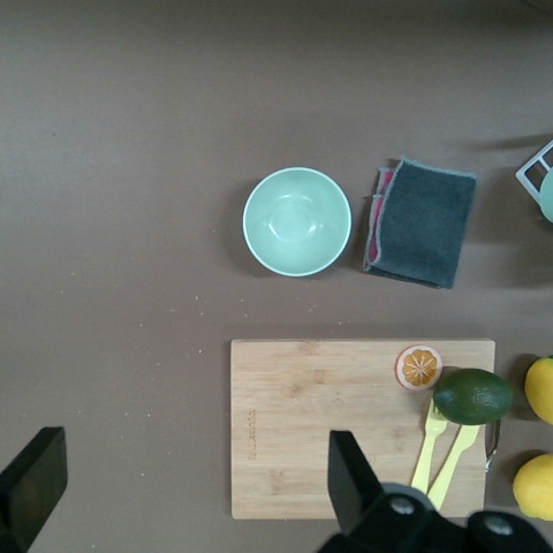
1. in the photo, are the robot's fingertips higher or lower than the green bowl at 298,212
lower
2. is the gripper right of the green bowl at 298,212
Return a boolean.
false
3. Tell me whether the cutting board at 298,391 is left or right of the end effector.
right
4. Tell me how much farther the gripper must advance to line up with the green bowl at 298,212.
381 mm
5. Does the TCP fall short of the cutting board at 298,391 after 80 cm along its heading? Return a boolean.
false
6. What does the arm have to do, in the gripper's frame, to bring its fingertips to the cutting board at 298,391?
right 100 mm, down 127 mm, forward 383 mm
